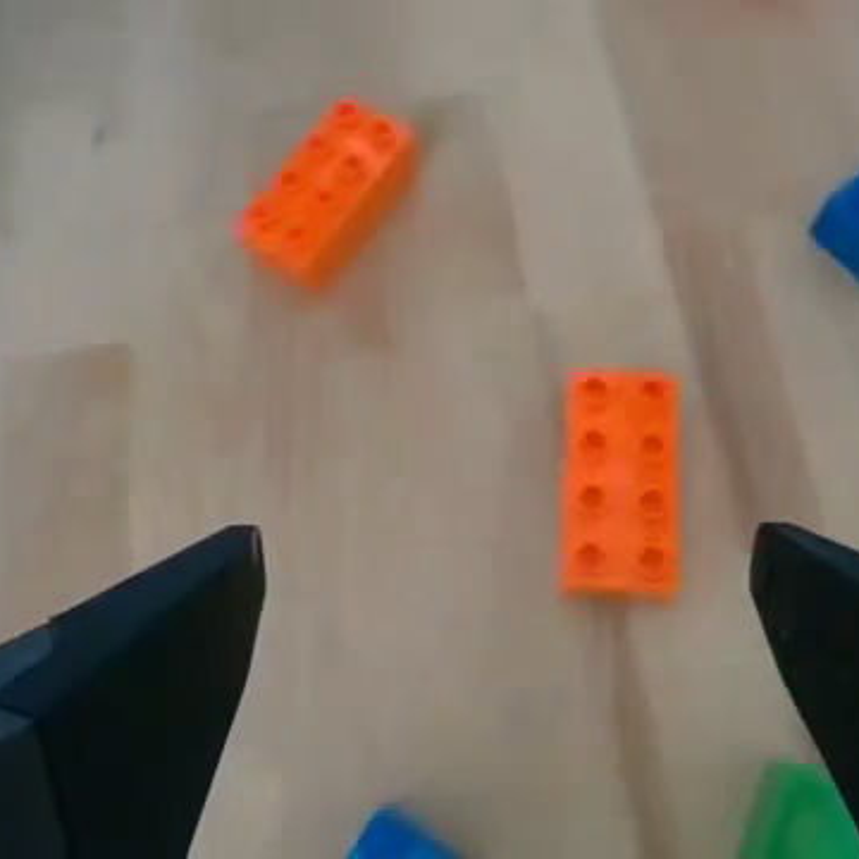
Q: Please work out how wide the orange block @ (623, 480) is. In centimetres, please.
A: 3.2 cm
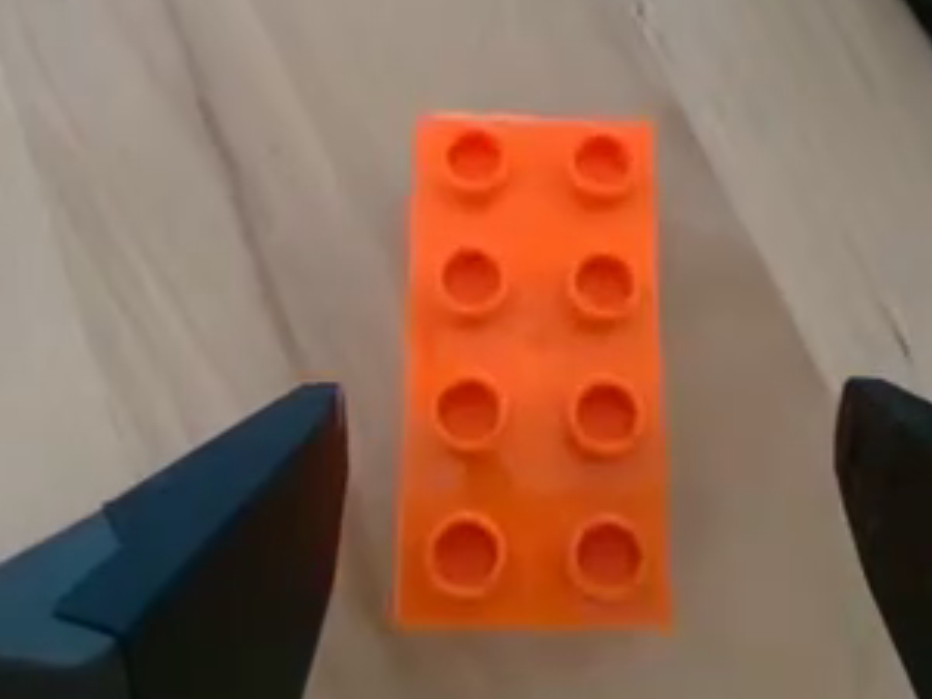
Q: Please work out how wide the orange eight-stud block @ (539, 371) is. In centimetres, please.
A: 3.1 cm
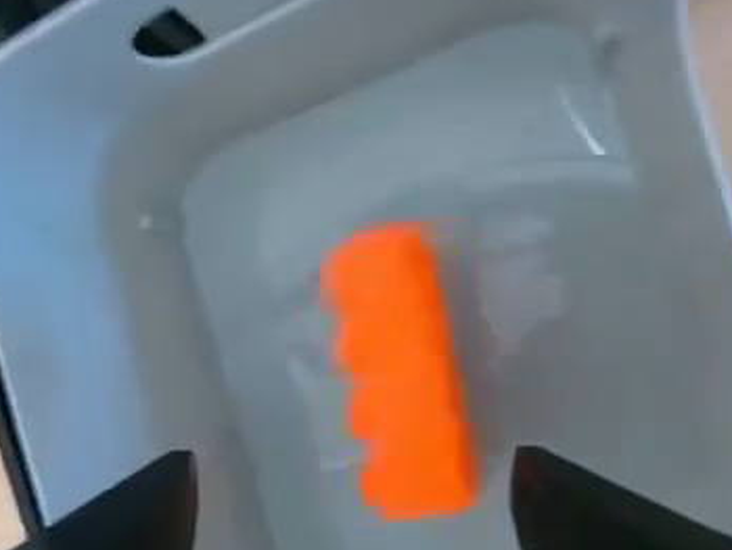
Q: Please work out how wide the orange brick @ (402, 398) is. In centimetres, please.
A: 2.6 cm
